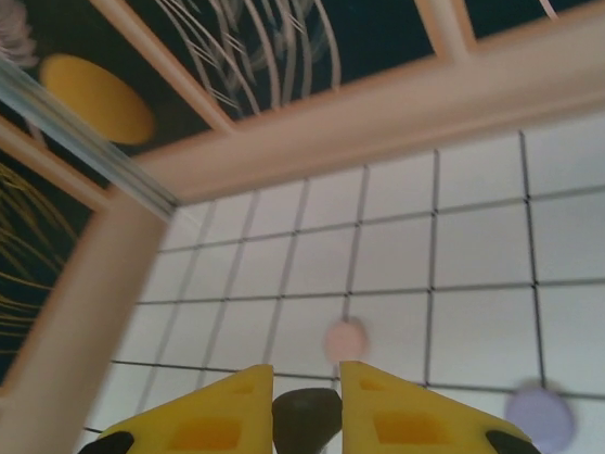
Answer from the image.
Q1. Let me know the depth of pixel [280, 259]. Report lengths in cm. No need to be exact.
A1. The camera sees pixel [280, 259] at a depth of 61 cm.

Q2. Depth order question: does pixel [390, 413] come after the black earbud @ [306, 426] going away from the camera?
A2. no

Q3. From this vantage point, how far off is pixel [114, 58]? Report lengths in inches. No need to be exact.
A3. Pixel [114, 58] appears at a camera distance of 23 in.

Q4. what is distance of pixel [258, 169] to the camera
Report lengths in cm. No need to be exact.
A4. Pixel [258, 169] lies at roughly 73 cm from the camera.

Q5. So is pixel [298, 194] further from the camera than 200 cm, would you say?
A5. no

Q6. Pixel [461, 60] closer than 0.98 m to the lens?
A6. yes

